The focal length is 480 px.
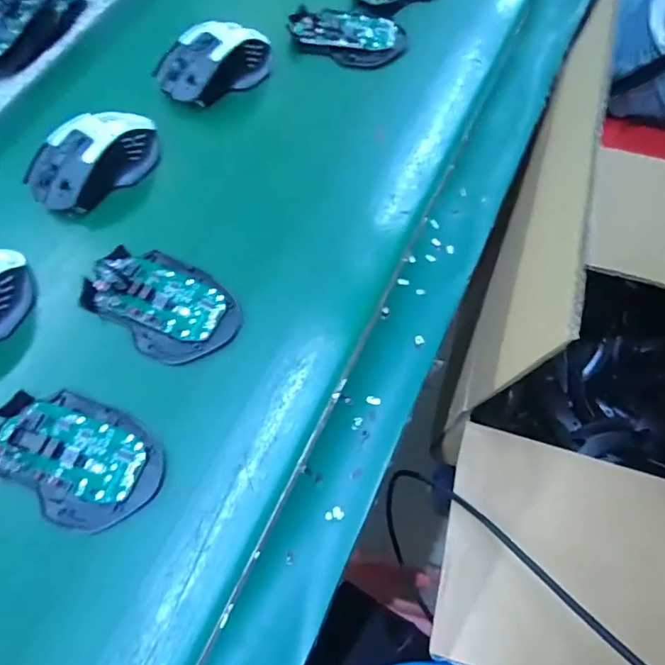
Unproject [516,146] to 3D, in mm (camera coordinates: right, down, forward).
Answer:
(158, -160, 415)

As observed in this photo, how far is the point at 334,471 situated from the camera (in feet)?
1.01

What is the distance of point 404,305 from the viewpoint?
35.6 cm

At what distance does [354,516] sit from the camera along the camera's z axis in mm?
299

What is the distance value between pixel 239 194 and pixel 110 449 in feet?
0.72

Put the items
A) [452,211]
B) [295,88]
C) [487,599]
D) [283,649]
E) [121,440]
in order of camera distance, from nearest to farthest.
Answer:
1. [283,649]
2. [121,440]
3. [487,599]
4. [452,211]
5. [295,88]

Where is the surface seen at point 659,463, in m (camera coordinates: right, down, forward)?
(0.350, 0.140, 0.517)

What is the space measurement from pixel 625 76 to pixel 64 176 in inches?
31.38

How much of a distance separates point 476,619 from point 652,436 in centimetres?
34.6

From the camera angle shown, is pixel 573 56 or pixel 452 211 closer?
pixel 452 211

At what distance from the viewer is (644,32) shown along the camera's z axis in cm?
70.9

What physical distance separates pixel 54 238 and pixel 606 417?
1.960ft

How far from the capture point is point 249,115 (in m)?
0.44

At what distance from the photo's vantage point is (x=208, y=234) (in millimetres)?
383

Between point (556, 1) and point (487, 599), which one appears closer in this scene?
point (487, 599)

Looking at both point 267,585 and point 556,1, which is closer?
point 267,585

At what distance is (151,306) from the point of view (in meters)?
0.35

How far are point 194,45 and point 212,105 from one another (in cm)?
5.2

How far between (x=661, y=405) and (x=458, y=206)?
38.4 cm

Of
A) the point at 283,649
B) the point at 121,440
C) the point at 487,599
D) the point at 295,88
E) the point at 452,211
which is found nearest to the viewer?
the point at 283,649

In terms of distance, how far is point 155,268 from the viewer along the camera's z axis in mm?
365

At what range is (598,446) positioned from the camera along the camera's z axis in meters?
0.54

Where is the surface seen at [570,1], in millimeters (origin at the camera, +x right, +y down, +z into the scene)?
(243, -338, 493)
